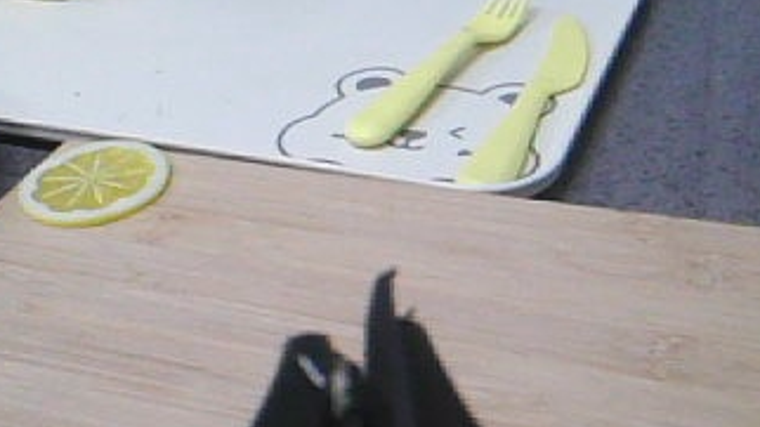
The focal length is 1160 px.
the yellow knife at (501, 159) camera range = 468 mm.
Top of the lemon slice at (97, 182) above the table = 20 mm.
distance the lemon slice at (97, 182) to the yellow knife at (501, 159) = 160 mm.
